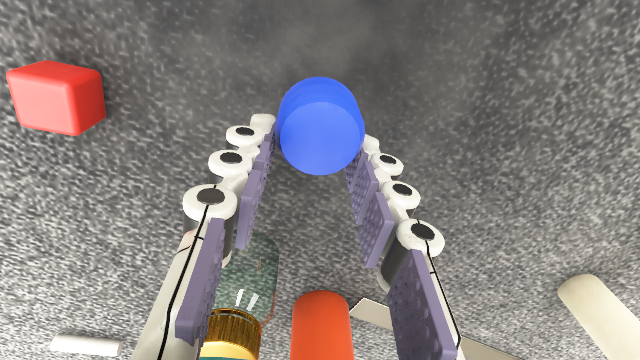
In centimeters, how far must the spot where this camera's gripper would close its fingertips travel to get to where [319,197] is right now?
10.4

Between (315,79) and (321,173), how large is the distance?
43 millimetres

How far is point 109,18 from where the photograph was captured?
182 millimetres

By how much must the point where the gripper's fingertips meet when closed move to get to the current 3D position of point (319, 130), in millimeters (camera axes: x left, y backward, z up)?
(-3, 17, 12)

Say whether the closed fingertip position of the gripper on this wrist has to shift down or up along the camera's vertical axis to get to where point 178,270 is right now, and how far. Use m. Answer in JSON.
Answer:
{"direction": "down", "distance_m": 0.030}

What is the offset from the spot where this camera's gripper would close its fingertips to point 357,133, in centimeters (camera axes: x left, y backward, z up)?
(-1.9, 1.6, 1.1)

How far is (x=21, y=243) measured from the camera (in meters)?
0.269

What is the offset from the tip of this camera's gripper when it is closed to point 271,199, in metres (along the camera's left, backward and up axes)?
(0.035, -0.102, -0.024)

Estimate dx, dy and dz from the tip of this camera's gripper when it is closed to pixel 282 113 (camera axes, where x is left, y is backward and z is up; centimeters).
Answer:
(1.2, 1.7, 1.9)

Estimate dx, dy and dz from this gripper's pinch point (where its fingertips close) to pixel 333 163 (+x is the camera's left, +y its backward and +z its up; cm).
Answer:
(-0.9, 0.9, -0.1)

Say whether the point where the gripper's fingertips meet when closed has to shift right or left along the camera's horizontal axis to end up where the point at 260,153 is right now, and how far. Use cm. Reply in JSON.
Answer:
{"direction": "left", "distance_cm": 1.9}

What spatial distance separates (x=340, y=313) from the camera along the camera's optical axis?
289 millimetres

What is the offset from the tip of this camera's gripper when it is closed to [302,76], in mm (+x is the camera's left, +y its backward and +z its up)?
(8, -52, 57)

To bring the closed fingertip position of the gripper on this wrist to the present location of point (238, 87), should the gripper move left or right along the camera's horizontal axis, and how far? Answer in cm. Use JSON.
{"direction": "left", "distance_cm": 4.9}

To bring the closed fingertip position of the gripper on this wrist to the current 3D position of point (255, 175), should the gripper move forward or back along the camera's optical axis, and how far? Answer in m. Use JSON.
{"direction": "back", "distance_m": 0.042}

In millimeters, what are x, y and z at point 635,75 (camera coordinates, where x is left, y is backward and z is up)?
(-205, -206, 68)

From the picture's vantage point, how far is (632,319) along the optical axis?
0.260 metres

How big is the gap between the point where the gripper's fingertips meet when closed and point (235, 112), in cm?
9.1

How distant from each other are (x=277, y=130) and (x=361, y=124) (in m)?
0.036

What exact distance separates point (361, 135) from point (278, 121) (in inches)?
1.41
